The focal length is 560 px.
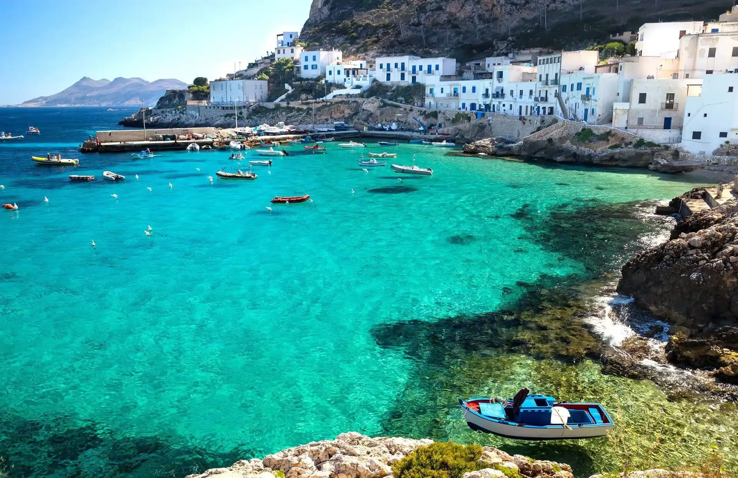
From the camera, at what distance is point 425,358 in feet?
63.2

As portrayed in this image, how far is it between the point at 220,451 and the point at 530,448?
814cm

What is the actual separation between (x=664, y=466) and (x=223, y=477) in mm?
10402

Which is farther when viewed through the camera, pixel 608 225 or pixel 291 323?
pixel 608 225

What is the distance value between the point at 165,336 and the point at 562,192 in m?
35.4

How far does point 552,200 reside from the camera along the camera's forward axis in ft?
142

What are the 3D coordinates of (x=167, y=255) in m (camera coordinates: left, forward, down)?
(11.52, 31.89, 0.97)

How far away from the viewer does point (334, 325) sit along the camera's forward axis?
22422 millimetres

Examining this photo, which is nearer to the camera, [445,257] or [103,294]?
[103,294]

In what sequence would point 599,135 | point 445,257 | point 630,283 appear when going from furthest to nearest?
point 599,135, point 445,257, point 630,283

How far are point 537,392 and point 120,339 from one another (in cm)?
1507

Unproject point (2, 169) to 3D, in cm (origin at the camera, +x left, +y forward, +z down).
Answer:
(4294, 6544, -816)

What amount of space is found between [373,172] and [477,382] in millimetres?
45454

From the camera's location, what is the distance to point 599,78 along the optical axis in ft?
189

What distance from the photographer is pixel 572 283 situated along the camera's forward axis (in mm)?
25625

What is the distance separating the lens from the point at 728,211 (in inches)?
1014

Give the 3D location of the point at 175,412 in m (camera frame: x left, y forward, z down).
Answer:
(5.69, 16.39, 5.09)

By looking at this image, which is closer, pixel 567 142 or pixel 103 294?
pixel 103 294

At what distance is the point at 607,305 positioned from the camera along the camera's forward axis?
22.9m

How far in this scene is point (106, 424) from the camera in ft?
51.6

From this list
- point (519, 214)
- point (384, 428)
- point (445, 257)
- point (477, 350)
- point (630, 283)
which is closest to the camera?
point (384, 428)

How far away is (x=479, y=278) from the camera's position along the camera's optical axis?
27.2 metres

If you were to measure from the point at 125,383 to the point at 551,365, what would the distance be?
1386 cm
